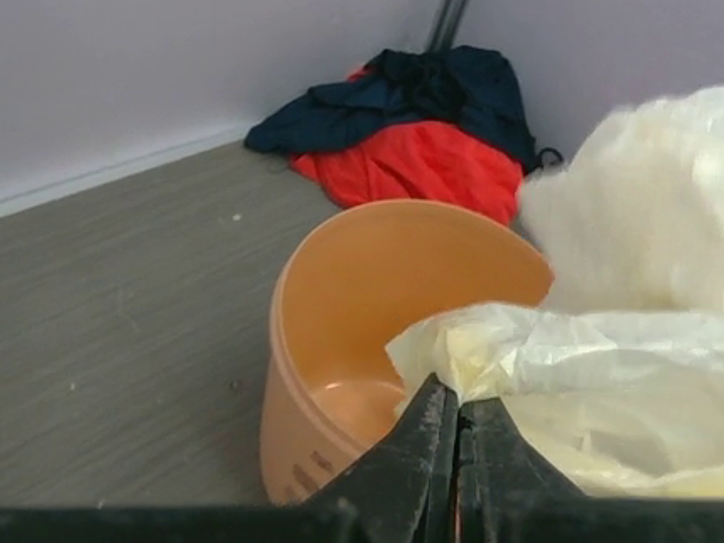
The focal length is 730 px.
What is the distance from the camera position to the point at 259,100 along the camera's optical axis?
0.951 m

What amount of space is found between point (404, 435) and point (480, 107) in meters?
0.861

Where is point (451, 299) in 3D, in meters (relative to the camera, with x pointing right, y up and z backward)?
(0.081, -0.025, -0.649)

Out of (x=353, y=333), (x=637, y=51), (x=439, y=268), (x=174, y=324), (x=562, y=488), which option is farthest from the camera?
(x=637, y=51)

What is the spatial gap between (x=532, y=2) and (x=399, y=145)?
0.269m

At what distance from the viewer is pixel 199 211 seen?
0.853 meters

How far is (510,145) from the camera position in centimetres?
93.8

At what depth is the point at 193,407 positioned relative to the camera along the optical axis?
0.704 metres

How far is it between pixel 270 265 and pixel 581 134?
0.454m

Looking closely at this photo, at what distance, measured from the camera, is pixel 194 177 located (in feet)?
2.897

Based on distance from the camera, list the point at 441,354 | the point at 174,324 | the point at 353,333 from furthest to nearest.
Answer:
the point at 174,324
the point at 353,333
the point at 441,354

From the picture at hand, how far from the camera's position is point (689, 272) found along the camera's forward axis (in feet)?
0.562

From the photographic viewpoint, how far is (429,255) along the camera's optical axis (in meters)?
0.622

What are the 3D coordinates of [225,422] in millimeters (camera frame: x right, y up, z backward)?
(-125, -142, -701)

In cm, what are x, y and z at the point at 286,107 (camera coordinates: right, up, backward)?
(-9.5, 21.4, -98.3)

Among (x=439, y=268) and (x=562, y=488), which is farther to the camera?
(x=439, y=268)

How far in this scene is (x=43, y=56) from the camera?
2.388 feet

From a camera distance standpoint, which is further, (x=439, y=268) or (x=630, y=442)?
(x=439, y=268)

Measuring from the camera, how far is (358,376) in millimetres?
748

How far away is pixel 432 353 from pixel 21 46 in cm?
68.5

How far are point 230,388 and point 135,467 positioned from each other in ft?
0.364

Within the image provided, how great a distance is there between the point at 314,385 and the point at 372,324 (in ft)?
0.285

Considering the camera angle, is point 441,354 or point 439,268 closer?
point 441,354
